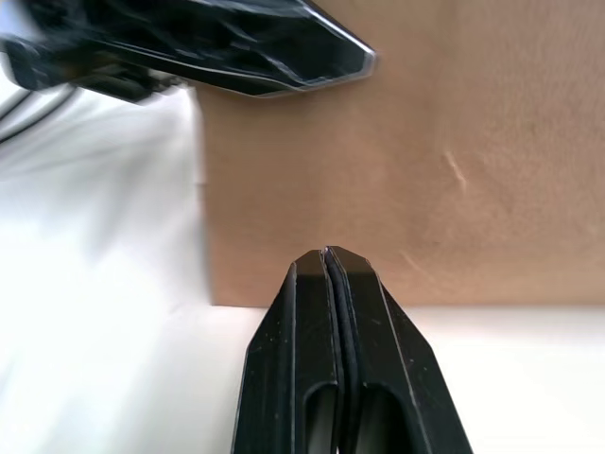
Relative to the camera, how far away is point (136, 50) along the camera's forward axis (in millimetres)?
98

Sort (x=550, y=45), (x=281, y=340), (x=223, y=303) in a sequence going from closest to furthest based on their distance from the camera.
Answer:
(x=281, y=340) < (x=550, y=45) < (x=223, y=303)

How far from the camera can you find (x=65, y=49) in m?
0.096

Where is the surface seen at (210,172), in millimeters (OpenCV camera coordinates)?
(-26, -16, 109)

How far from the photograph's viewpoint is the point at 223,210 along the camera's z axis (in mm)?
116

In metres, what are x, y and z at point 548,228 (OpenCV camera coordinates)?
(0.072, 0.001, 0.107)

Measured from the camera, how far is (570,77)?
88 mm

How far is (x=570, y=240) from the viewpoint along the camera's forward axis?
109mm

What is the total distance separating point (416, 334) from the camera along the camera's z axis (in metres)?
0.064

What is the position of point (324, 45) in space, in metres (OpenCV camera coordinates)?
(0.006, -0.043, 0.089)

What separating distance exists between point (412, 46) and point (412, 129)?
0.020 meters

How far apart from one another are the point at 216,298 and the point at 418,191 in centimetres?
8.3

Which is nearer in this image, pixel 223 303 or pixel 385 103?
pixel 385 103

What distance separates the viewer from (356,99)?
9.6cm

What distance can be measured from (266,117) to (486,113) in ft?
0.184

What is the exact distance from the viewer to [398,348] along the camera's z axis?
6.0 cm

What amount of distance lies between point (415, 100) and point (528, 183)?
3.9 centimetres

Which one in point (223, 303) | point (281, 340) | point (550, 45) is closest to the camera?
point (281, 340)

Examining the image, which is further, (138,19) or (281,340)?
(138,19)

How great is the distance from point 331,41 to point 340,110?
1.7 cm

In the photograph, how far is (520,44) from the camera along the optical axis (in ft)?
0.281

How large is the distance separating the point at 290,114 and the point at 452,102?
0.041 metres
